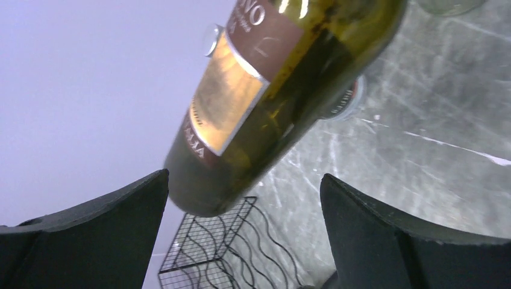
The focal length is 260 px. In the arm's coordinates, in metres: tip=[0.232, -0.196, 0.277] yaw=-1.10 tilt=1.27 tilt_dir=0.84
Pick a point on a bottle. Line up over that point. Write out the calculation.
Bottle: at (297, 48)
Going straight down, the gripper lands at: (411, 192)
Offset right in the picture ≈ 0.054 m, after correcting for the viewing angle (in raw pixels, the point is left of the landing spot)
Offset up in the picture ≈ 0.050 m
Picture right, in the arm's axes = (cos(yaw), sin(yaw)) = (cos(-1.10), sin(-1.10)) = (0.454, -0.891)
Picture up, in the arm's axes = (-sin(yaw), cos(yaw)) = (0.891, 0.454)
Move = offset right × picture right + offset up × picture up = 0.054 × (0.454, -0.891) + 0.050 × (0.891, 0.454) = (0.069, -0.025) m
Goal = tip + move = (0.232, -0.196) + (0.069, -0.025) = (0.301, -0.221) m
Length of the move = √(0.069² + (-0.025)²) = 0.073 m
Lined up before the move (within 0.02 m)? 0.073 ≥ 0.02, so no
